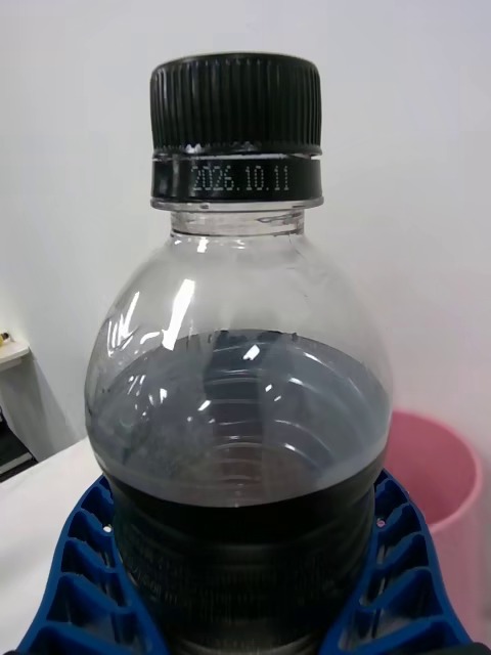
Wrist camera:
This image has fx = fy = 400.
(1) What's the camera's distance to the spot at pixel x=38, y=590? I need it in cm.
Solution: 55 centimetres
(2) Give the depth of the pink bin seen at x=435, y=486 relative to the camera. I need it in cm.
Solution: 34 centimetres
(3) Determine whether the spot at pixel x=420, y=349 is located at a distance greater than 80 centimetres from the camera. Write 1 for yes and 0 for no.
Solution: 0
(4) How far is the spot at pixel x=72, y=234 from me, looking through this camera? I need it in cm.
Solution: 80 centimetres
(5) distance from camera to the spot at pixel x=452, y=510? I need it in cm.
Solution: 32 centimetres
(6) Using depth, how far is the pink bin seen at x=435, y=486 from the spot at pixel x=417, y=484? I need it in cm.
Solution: 2 centimetres
